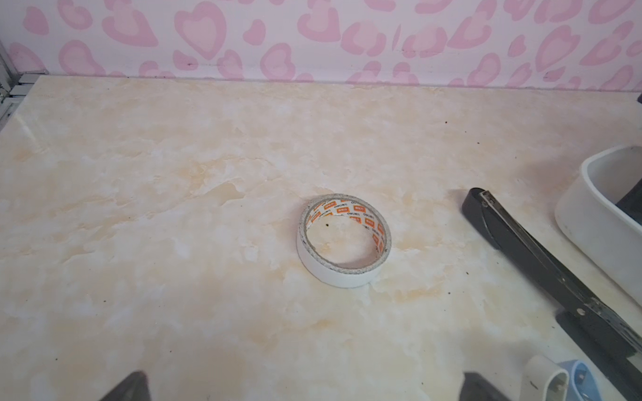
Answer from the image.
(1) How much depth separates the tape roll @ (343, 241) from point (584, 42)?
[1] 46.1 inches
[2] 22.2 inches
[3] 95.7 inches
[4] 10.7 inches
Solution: 4
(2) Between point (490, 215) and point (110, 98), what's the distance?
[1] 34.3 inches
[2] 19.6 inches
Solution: 2
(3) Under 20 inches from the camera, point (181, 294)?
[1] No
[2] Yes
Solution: 2
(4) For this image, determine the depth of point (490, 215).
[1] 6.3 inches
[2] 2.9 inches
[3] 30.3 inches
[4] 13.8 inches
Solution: 4
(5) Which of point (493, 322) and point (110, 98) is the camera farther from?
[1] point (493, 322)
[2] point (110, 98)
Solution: 2
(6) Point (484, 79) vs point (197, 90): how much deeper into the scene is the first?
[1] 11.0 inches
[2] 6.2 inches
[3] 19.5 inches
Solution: 2
